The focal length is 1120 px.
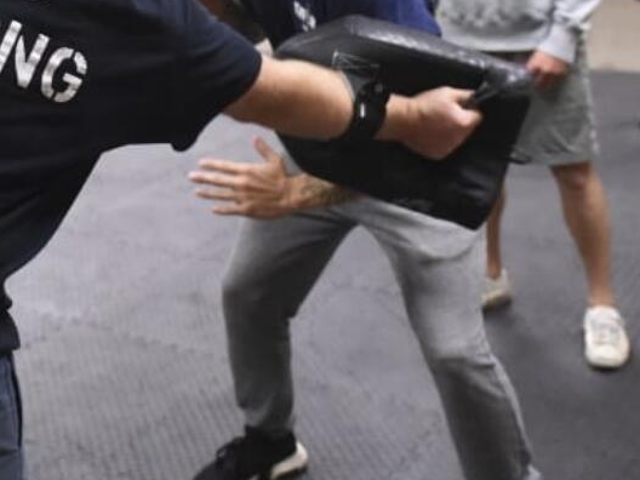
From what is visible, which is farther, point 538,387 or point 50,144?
point 538,387

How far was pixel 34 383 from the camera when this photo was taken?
2854 mm

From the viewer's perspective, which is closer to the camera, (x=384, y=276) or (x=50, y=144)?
(x=50, y=144)

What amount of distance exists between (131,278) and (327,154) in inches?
76.8

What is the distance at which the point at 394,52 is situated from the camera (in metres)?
1.52

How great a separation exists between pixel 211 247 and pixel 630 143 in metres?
1.80

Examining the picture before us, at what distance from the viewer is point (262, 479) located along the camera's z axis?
7.75 ft

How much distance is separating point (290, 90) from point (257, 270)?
0.76 m

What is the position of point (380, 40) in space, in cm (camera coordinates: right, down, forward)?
(8, -27, 151)

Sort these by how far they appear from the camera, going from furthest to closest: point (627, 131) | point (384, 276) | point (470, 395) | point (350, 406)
point (627, 131) > point (384, 276) > point (350, 406) > point (470, 395)

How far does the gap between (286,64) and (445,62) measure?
11.6 inches

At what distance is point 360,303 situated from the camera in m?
3.21

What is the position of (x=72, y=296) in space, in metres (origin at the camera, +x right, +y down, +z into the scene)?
(-0.75, 0.17, 3.37)

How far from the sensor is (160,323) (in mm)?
3155

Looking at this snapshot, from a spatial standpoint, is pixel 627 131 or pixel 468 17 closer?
pixel 468 17

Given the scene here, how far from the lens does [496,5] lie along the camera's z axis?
104 inches

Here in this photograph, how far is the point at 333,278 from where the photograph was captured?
3.37 metres

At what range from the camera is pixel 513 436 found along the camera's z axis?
1942mm

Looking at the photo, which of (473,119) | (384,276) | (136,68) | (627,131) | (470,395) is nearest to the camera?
(136,68)

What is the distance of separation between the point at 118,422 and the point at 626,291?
1464mm

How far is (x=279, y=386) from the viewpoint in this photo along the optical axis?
88.4 inches

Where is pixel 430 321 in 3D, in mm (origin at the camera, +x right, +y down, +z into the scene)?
(180, 133, 1878)

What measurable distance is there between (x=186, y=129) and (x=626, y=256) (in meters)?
2.41
